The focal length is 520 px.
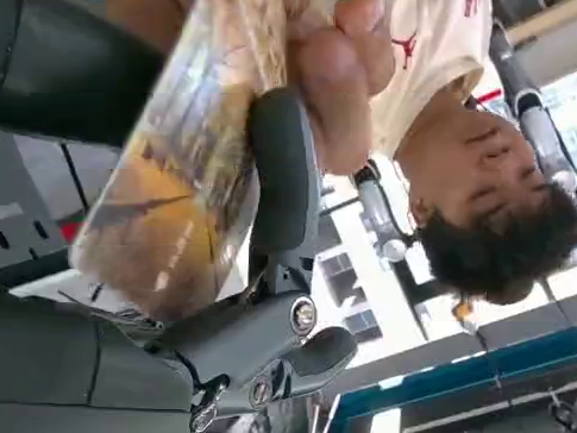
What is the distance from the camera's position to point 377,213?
6.123ft

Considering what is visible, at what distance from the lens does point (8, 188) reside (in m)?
1.099

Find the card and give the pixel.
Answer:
[195, 179]

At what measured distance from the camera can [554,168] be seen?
1686 millimetres

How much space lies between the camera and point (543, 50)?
2538 mm
